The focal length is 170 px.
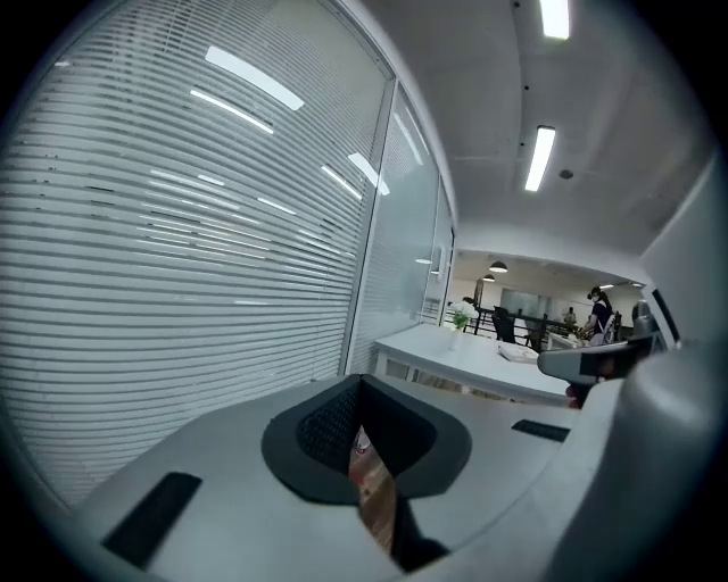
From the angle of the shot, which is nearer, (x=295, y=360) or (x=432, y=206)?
(x=295, y=360)

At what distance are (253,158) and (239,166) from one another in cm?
3.8

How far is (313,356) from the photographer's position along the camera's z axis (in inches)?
20.23

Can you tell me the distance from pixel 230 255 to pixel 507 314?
2.848 metres

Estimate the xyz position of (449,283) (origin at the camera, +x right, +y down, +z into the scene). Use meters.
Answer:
(1.529, -0.136, 2.857)

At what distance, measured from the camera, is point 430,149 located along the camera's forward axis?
111.9 centimetres

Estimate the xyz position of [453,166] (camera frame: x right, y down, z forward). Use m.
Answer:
(1.323, -1.849, 2.038)

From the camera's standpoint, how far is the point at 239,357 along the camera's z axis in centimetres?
32.1

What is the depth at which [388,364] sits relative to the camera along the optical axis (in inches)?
31.32

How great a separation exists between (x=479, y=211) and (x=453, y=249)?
83.5 centimetres

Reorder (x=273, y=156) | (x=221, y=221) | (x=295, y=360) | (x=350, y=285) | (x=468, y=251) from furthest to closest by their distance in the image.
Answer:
(x=468, y=251)
(x=350, y=285)
(x=295, y=360)
(x=273, y=156)
(x=221, y=221)

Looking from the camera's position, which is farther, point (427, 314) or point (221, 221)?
point (427, 314)

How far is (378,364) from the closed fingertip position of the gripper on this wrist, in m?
0.757

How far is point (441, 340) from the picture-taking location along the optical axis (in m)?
0.978

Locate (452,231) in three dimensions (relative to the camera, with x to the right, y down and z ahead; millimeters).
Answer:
(1411, -959, 2482)

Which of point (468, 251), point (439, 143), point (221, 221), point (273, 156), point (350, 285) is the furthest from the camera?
point (468, 251)

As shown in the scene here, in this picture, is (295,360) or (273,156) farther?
(295,360)

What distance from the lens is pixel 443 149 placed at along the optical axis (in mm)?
1453

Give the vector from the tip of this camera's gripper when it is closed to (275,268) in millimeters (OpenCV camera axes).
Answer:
(-217, -107, 270)

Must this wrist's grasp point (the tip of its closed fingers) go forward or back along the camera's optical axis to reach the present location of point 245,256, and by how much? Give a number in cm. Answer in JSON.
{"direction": "forward", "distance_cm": 20.6}

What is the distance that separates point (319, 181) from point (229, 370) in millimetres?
530

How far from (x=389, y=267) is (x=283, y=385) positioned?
663 millimetres

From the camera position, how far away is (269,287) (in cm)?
37.1

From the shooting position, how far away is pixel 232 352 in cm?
30.9

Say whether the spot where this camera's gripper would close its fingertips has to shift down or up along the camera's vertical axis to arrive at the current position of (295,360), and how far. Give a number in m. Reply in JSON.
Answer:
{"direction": "down", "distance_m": 0.147}

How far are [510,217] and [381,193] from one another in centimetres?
299.0

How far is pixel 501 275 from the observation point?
3139mm
